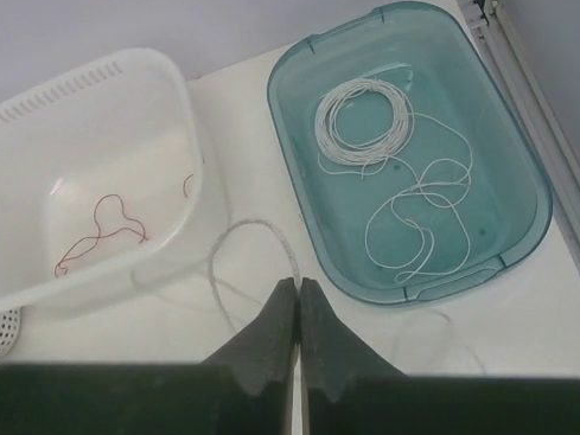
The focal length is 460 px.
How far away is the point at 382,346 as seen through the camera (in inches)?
20.95

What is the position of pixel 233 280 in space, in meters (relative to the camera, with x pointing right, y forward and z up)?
(-0.075, 0.613, -0.084)

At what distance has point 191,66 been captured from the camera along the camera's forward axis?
72.9 cm

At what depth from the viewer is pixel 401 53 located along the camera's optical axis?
0.64 m

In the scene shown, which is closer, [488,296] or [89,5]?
[488,296]

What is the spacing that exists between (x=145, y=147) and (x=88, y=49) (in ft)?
0.50

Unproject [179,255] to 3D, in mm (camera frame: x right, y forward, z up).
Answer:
(-143, 600, -49)

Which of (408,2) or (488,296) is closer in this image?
(488,296)

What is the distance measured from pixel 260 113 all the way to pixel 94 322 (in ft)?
1.26

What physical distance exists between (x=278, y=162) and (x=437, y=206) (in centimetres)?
22.7

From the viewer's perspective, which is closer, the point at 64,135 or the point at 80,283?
the point at 80,283

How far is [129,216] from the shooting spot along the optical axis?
689mm

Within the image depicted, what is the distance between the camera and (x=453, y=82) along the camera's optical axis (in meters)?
0.60

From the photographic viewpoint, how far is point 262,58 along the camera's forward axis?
0.73 meters

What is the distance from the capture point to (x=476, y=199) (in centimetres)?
55.8

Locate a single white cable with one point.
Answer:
(234, 226)

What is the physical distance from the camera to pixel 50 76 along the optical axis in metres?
0.69

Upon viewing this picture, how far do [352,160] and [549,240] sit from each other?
10.17 inches
